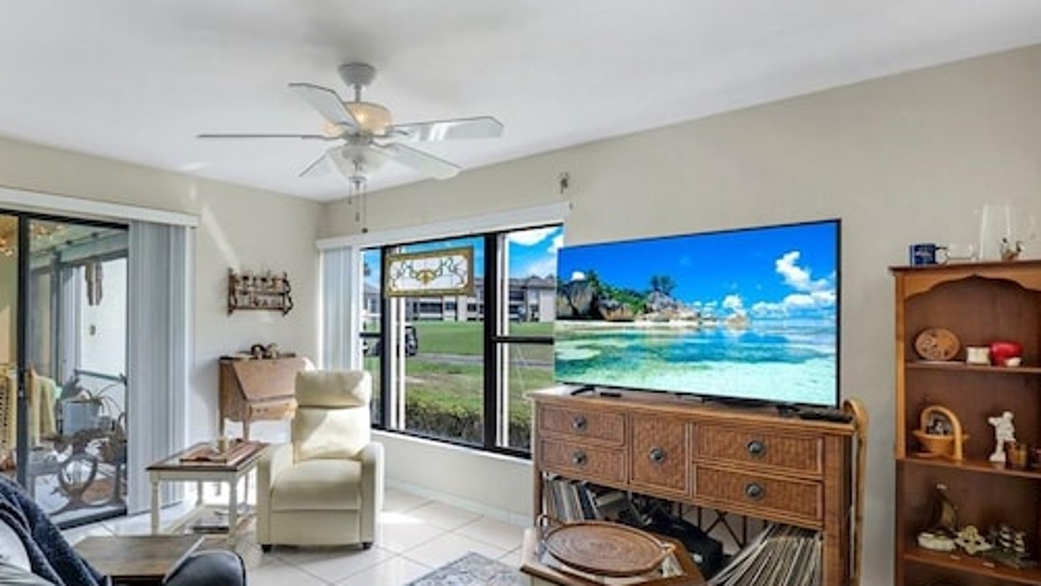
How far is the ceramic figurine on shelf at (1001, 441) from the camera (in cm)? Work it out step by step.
Endpoints: (1002, 412), (1004, 465)
Actual size ≈ 19.5 cm
Size in the image = √((1004 − 1002)² + (465 − 412)²) = 53 px
Focal length ≈ 570 px
Distance from the camera = focal length × actual size / size in the image = 570 × 19.5 / 53 = 209.7 cm
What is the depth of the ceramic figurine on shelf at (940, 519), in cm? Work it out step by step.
Endpoints: (936, 483), (936, 551)
Actual size ≈ 26.8 cm
Size in the image = 551 − 483 = 68 px
Distance from the camera = focal length × actual size / size in the image = 570 × 26.8 / 68 = 224.6 cm
